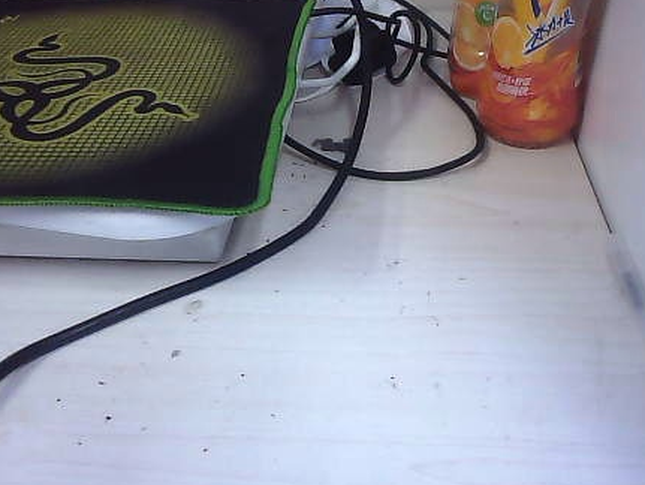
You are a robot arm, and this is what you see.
Question: the camera and pixel <572, 57> less than 10 in apart? Return a boolean.
Answer: false

Question: For this photo, is pixel <455, 343> or pixel <493, 440> closer to the camera?
Answer: Between pixel <455, 343> and pixel <493, 440>, the lens is nearest to pixel <493, 440>.

Question: Compute the norm of the vector from pixel <582, 32> to pixel <304, 449>. Use inches.
Answer: The vector from pixel <582, 32> to pixel <304, 449> has a length of 11.6 in.

Question: How far away from the viewer does pixel <582, 32> sit? Use inches.
Answer: Pixel <582, 32> appears at a camera distance of 15.6 in.

Question: Estimate the camera's range to pixel <304, 449>. Use inches.
Answer: From the lens, pixel <304, 449> is about 10.2 in away.

Question: Depth check: is pixel <572, 130> in front of pixel <77, 265> from the camera's point of view? Return a boolean.
Answer: false

Question: What distance separates pixel <77, 265> from pixel <572, 57>? Use inches.
Answer: Taking depth into account, pixel <77, 265> and pixel <572, 57> are 11.9 in apart.

